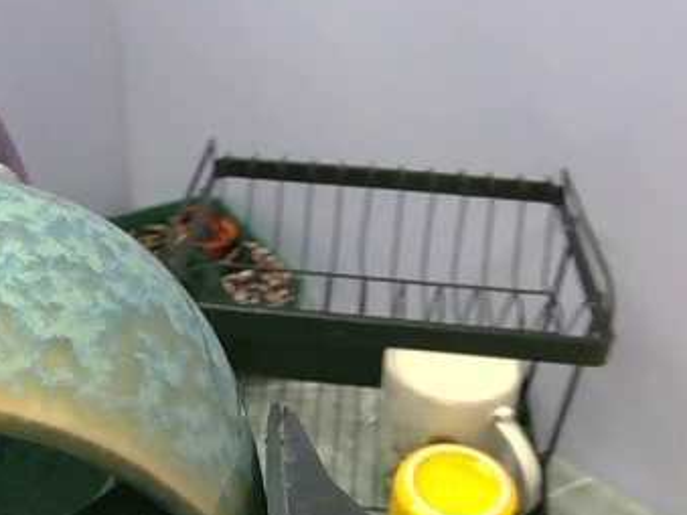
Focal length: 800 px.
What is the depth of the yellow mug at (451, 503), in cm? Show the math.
Actual size ≈ 8.3 cm
Edges: (392, 503), (517, 503)
Size in pixels = 517 - 392 = 125 px
Distance = focal length × actual size / size in pixels = 800 × 8.3 / 125 = 53.1 cm
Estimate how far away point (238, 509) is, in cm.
10.4
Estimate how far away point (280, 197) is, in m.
0.854
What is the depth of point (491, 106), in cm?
63.2
